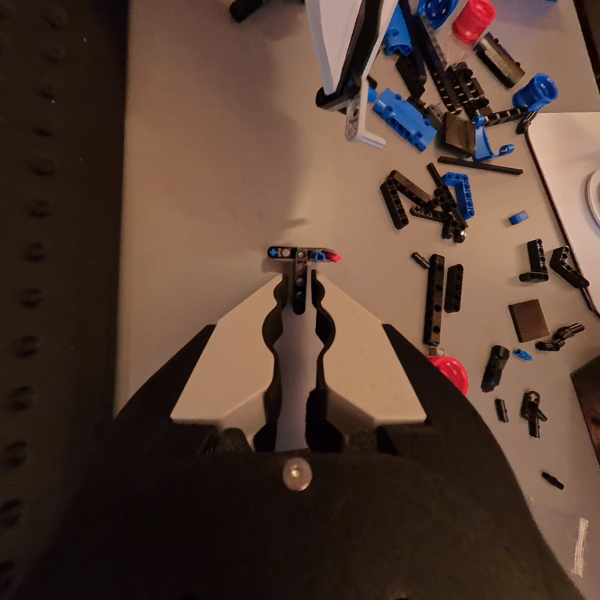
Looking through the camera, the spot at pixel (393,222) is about 20cm away.
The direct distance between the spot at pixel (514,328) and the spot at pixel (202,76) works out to 31cm.
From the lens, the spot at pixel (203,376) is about 7cm away.
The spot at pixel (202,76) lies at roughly 18cm from the camera.
